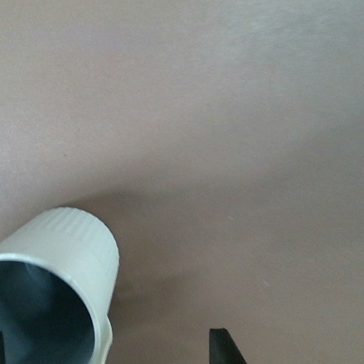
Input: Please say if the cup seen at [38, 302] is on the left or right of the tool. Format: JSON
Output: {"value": "left"}
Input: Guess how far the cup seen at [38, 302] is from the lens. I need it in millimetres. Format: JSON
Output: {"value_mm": 234}
